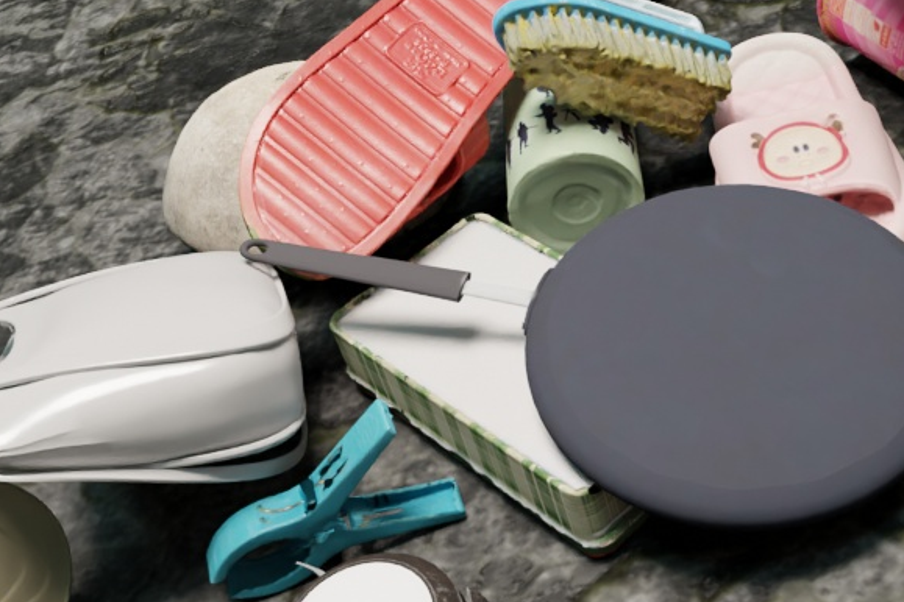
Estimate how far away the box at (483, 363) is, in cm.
72.0
